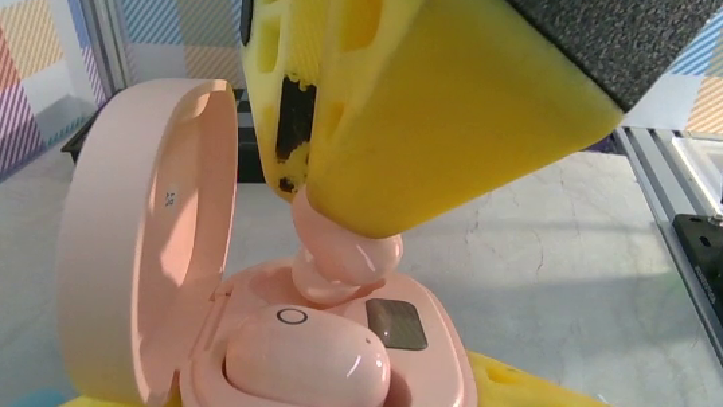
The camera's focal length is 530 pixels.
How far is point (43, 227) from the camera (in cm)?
52.9
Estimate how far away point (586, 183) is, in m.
0.58
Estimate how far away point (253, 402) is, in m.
0.06
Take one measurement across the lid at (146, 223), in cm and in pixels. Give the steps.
True size ≈ 3.9 cm
Opposite edges: (117, 400), (170, 79)
Size in pixels = √((170 − 117)² + (400 − 79)²) = 325 px
